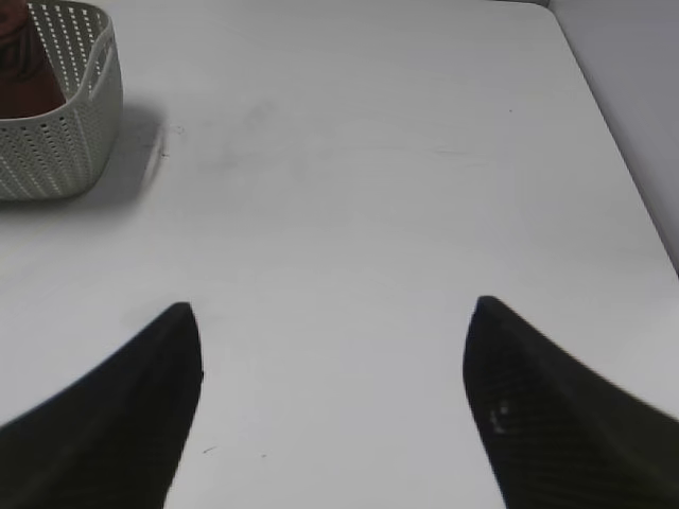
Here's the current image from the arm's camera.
Query: What left-right and up-down translation of the end effector aligns it with the cola at [23, 74], leaving depth alone?
Result: Left: 199 mm; up: 27 mm.
Query: Teleop check — nudging the hand 130 mm forward, would it still be short of the cola at [23, 74]?
Result: Yep.
